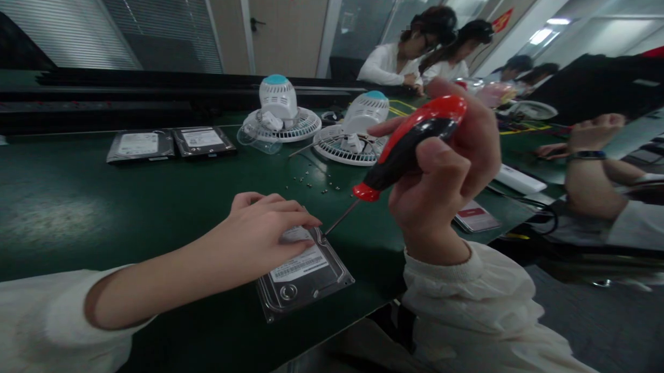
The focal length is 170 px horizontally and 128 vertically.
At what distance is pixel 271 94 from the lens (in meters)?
0.372

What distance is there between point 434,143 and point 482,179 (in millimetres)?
48

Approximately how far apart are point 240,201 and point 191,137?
309 millimetres

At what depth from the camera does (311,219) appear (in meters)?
0.184

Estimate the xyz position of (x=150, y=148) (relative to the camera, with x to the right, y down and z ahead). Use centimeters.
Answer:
(-35.4, -9.9, 29.6)

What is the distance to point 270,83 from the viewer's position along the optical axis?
375mm

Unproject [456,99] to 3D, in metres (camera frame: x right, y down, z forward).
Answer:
(0.073, -0.068, 0.115)

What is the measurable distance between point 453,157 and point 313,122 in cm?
44.0

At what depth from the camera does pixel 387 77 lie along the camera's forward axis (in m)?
1.070

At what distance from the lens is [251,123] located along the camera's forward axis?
1.417 feet

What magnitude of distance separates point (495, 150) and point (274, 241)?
17.6cm

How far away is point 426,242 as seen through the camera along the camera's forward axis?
0.533ft

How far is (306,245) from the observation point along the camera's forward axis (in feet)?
0.600

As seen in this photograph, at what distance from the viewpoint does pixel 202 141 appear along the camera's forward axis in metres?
0.342

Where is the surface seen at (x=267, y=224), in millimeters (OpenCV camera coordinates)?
(-54, 43, 136)

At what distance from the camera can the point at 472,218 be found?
33.4 cm
